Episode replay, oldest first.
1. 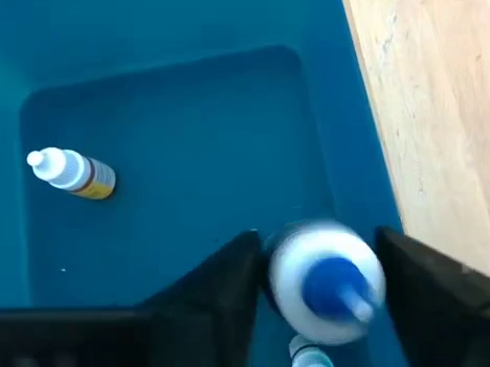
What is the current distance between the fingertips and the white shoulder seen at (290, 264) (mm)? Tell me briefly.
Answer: Approximately 29 millimeters.
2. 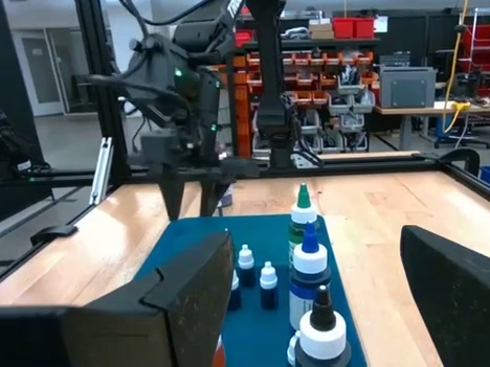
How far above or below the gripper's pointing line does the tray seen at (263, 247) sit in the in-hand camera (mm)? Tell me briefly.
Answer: 174 millimeters down relative to the gripper axis.
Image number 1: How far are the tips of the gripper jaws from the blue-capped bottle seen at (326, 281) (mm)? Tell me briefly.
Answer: That's about 33 millimeters.
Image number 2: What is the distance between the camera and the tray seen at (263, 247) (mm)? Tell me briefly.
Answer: Depth: 428 millimeters.
